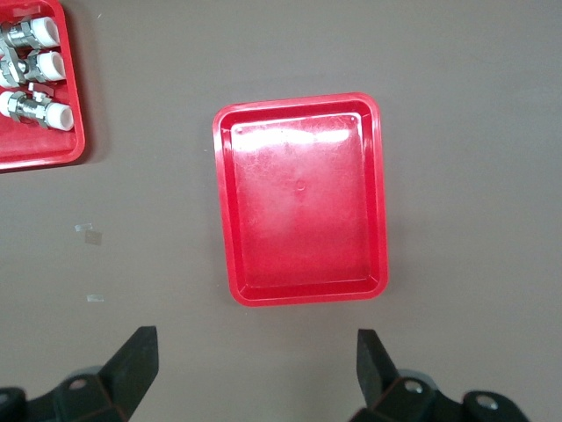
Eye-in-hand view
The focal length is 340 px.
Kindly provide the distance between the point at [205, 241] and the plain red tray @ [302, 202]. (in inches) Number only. 7.2
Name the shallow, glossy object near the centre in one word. Tray
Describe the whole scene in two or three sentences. An empty red tray sits on a plain grey surface, with part of another red tray at the top left holding metal fittings with white ends. Two black gripper fingers reach in from the bottom of the view. A few small pale scraps or marks are on the surface at the left.
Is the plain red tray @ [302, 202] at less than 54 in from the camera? Yep
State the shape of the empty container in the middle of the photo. It is a rectangle with rounded corners.
